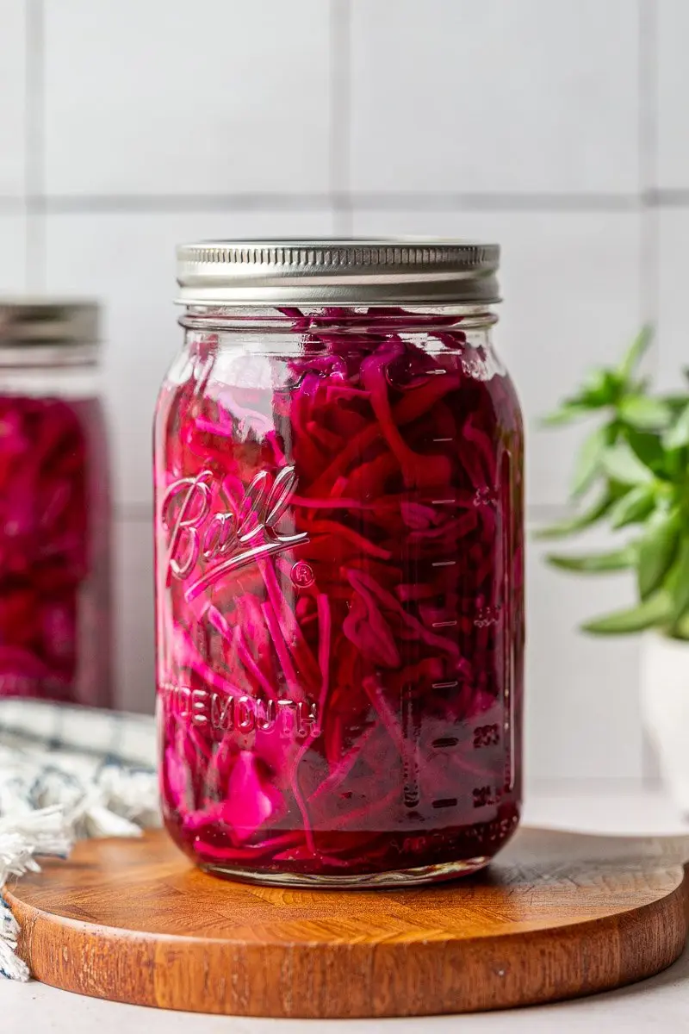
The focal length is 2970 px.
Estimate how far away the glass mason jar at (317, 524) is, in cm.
80.0
